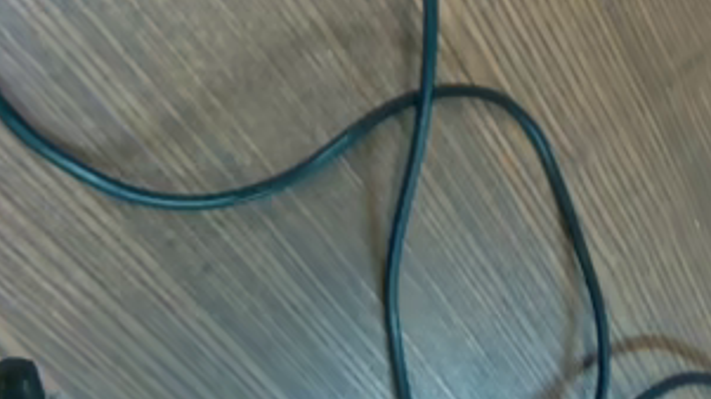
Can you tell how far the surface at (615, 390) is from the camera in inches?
9.7
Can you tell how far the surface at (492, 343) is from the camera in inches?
8.9
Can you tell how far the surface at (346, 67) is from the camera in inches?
7.3
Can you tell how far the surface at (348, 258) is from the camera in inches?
7.9
